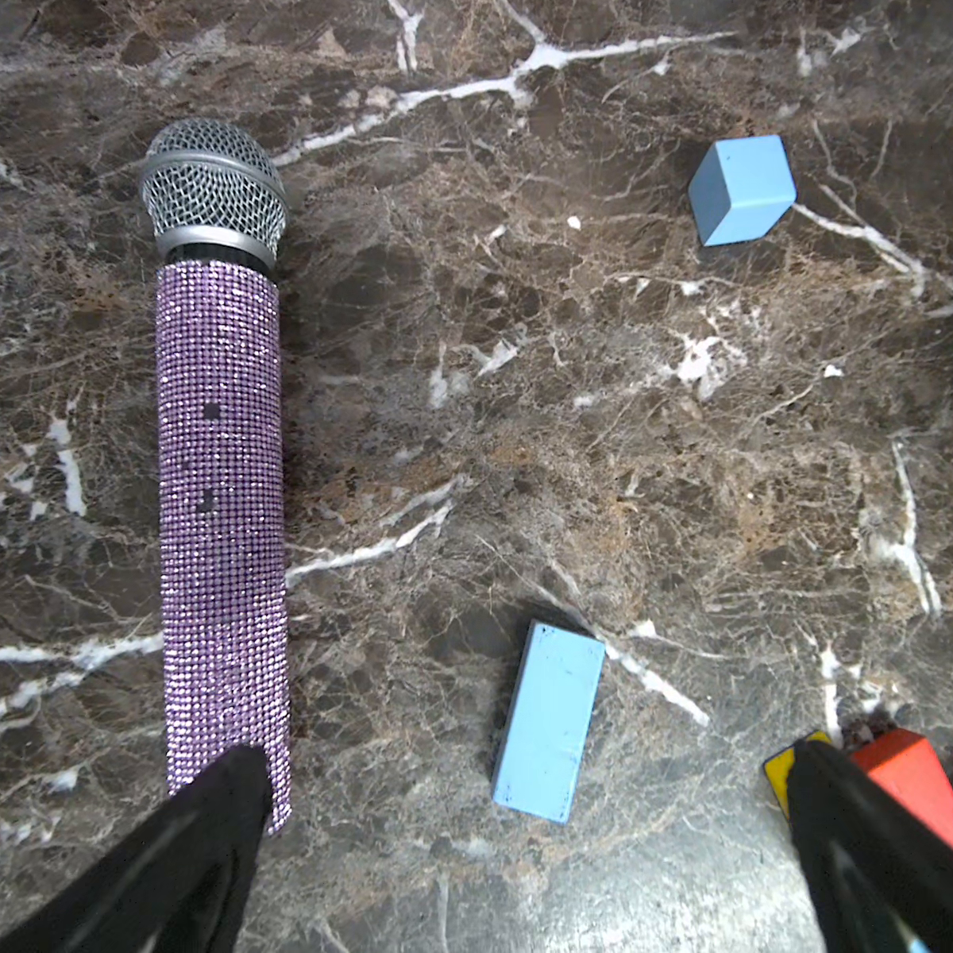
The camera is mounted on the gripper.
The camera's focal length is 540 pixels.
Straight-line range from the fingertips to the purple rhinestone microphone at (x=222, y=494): thirteen centimetres.
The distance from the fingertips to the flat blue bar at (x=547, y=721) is eleven centimetres.
